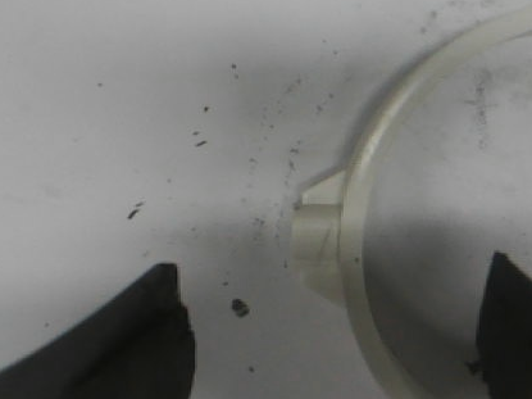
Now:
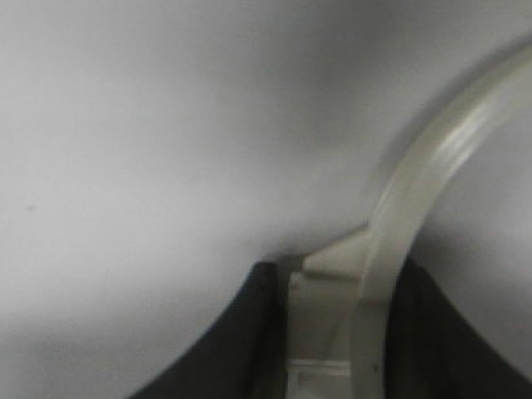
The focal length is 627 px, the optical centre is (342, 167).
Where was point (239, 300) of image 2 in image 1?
on the gripper
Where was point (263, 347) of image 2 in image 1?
on the gripper
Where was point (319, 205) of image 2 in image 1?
out of view
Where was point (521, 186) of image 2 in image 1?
out of view
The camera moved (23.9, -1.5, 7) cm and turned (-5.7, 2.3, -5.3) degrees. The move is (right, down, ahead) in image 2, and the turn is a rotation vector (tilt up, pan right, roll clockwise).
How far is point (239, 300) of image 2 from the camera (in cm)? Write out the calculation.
Same point in image 1: it moves with the camera, so can't triangulate
Estimated depth: about 10.6 cm
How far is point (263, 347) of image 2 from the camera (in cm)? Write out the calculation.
Same point in image 1: it moves with the camera, so can't triangulate
Estimated depth: about 9.4 cm
